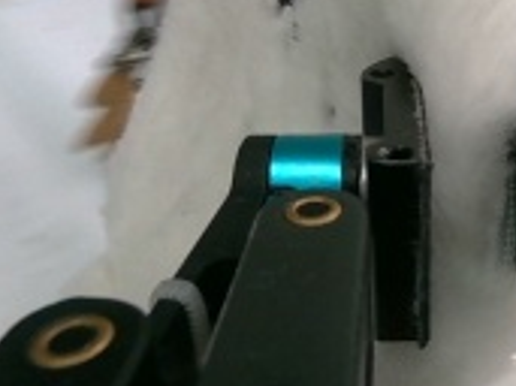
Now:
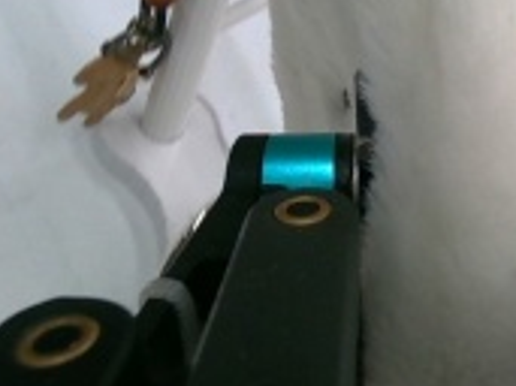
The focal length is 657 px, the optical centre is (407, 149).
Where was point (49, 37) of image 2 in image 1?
[45, 107]
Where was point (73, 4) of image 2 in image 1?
[58, 77]
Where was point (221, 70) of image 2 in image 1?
hidden
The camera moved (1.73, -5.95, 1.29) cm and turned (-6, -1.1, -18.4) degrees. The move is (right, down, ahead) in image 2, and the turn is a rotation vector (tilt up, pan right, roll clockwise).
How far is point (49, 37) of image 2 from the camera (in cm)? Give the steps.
Match in image 1: (45, 107)
Lens distortion: small
Without the rotation = (45, 107) rotated by (6, 1.1, 18.4) degrees = (97, -73)
Disparity in y = -73 - 37 = -110 px
Pixels from centre = -73 - 149 = -222 px
Depth = (focal length * move down - pixels from centre * move ahead) / disparity = (657 * (-5.95) - (-222) * 1.29) / (-110) = (-3909.15 - (-286.38)) / (-110) = -3622.77 / (-110) = 32.9 cm
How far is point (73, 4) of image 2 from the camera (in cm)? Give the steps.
Match in image 1: (58, 77)
Lens distortion: small
Without the rotation = (58, 77) rotated by (6, 1.1, 18.4) degrees = (117, -99)
Disparity in y = -99 - 4 = -103 px
Pixels from centre = -99 - 149 = -248 px
Depth = (focal length * move down - pixels from centre * move ahead) / disparity = (657 * (-5.95) - (-248) * 1.29) / (-103) = (-3909.15 - (-319.92)) / (-103) = -3589.23 / (-103) = 34.8 cm
